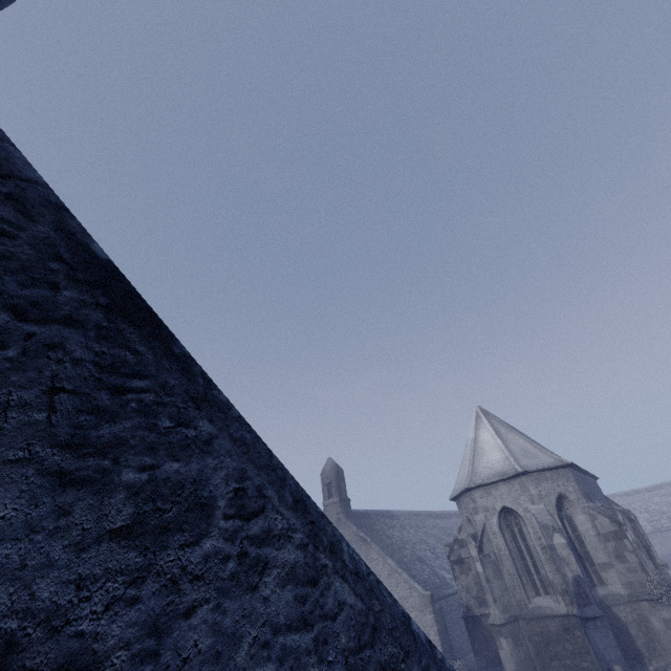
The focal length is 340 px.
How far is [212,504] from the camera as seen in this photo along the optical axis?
1.87 metres

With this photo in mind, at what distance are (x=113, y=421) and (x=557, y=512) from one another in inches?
786

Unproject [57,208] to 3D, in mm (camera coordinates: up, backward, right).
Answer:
(825, -2172, -1802)

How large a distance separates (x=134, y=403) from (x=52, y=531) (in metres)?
0.64

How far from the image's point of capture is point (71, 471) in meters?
1.51

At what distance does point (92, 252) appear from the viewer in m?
2.19

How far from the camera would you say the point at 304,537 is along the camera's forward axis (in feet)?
7.15

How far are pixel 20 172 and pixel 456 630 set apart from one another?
92.4ft

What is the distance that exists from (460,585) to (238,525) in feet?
68.2

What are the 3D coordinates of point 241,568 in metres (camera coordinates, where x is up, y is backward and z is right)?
(-1.26, -1.81, -0.51)

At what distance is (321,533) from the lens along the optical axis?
7.57 ft

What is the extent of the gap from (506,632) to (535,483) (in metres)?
6.12

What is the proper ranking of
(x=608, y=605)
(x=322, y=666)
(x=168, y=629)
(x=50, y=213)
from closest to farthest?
(x=168, y=629) < (x=322, y=666) < (x=50, y=213) < (x=608, y=605)

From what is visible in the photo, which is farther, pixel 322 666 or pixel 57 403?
pixel 322 666

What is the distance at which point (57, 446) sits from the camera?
1.52 m

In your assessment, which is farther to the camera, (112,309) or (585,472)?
(585,472)

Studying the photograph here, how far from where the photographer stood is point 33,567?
1282mm

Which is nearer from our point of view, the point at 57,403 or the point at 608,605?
the point at 57,403

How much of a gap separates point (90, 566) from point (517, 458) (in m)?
19.7

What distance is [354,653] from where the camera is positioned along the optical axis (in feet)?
6.64

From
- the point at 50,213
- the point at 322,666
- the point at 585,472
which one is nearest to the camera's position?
the point at 322,666

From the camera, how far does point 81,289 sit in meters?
1.96

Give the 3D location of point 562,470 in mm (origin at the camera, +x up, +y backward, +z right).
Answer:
(-6682, -16641, 11258)
